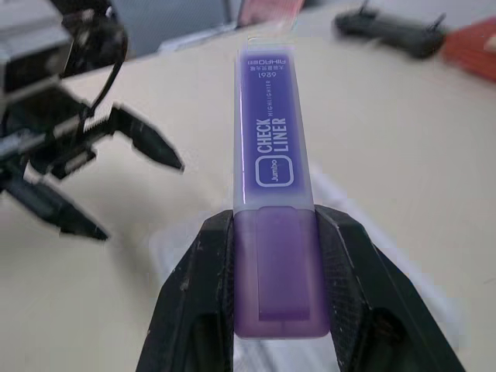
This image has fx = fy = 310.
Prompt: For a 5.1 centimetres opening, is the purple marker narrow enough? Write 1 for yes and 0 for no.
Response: 1

